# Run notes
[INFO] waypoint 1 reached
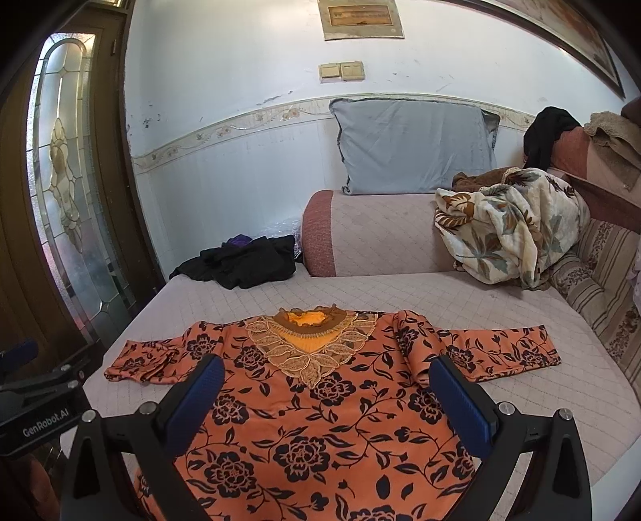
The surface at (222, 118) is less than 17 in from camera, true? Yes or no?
No
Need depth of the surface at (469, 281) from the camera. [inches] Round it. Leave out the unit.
24
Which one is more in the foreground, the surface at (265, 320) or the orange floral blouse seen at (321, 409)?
orange floral blouse seen at (321, 409)
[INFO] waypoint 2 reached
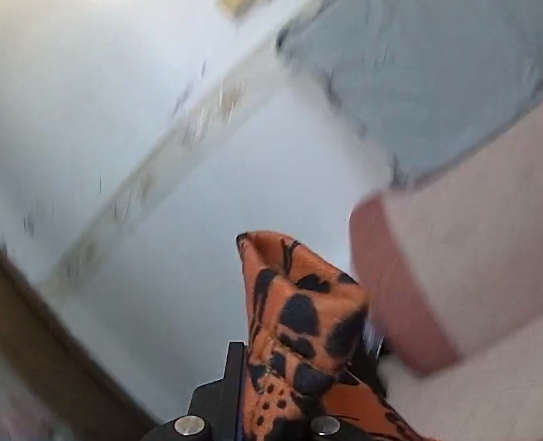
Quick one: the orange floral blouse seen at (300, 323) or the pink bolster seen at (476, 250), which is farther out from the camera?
pink bolster
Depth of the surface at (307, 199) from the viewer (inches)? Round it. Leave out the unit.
30
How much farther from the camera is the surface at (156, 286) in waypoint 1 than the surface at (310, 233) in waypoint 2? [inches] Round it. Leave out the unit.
10
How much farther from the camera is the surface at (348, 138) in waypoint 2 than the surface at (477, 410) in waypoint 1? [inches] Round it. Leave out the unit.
25
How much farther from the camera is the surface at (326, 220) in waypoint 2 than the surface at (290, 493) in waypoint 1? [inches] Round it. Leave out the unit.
22
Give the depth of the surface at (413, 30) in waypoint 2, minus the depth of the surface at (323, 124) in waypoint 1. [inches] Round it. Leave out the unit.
-11
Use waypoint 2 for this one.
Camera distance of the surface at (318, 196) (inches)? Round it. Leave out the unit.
30
